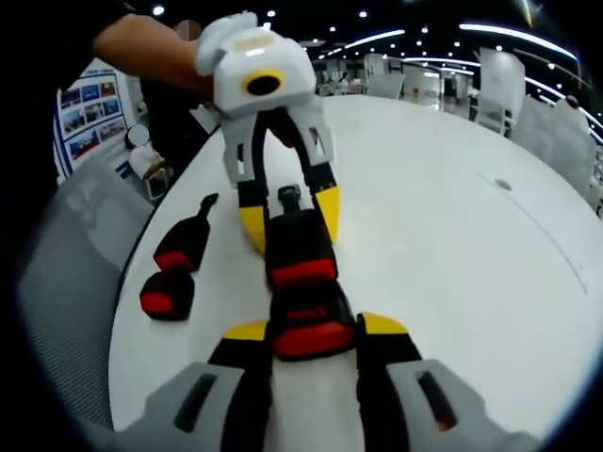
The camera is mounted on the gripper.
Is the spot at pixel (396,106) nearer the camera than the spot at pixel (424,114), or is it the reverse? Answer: the spot at pixel (424,114)
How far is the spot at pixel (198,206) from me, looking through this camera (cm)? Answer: 27.7 cm
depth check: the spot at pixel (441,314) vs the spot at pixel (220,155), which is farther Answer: the spot at pixel (220,155)
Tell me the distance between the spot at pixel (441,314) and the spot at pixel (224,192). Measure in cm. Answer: 31.9 cm
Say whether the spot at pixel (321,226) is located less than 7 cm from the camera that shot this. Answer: no
